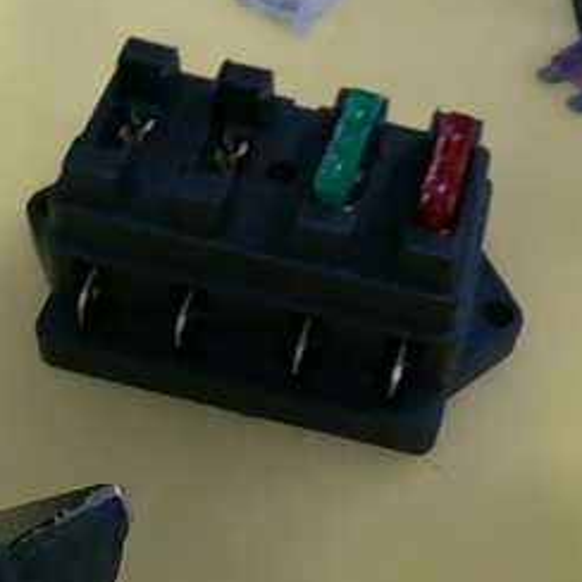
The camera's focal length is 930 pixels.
Sweeping across the picture rightward, which of the green fuse located at (337,177) or the red fuse located at (459,134) gets touched last?

the red fuse

Would a gripper entering from the right border of the photo reach the red fuse located at (459,134) sooner than one entering from the left border?

yes

